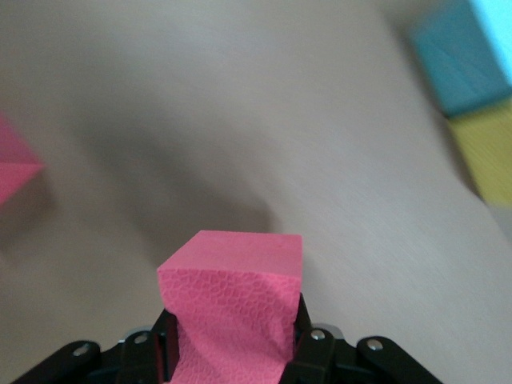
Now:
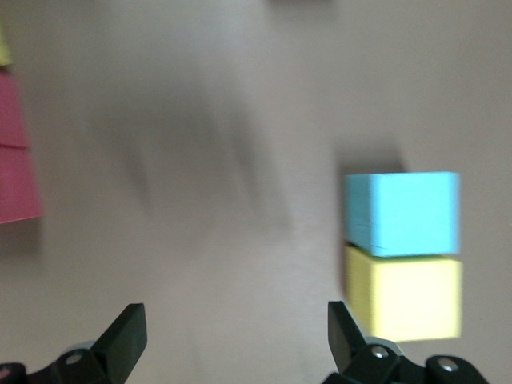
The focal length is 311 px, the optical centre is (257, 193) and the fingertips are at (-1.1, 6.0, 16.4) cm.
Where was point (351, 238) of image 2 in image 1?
[447, 105]
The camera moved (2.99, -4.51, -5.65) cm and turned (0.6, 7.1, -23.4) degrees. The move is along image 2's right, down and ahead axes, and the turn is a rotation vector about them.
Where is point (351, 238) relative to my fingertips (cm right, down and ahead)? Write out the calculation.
Match in image 1: (447, 105)
Lens distortion: small
Without the rotation = (447, 105) rotated by (-0.6, -7.1, 23.4) degrees = (415, 184)
Parallax in x = 415 - 351 = 64 px
Pixels from centre = 415 - 257 = 158 px
Depth = (focal length * move right - pixels from centre * move ahead) / parallax = (311 * 2.99 - 158 * (-5.65)) / 64 = (929.89 - (-892.7)) / 64 = 1822.59 / 64 = 28.5 cm
Right of the camera = (x - centre x) * depth / focal length = (351 - 257) * 28.5 / 311 = 8.6 cm
Down from the camera = (y - centre y) * depth / focal length = (238 - 193) * 28.5 / 311 = 4.1 cm
Offset = (right, down, depth) - fingertips = (8.6, 4.1, 28.5) - (-1.1, 6.0, 16.4) = (9.7, -1.9, 12.1) cm
Between the fingers? no
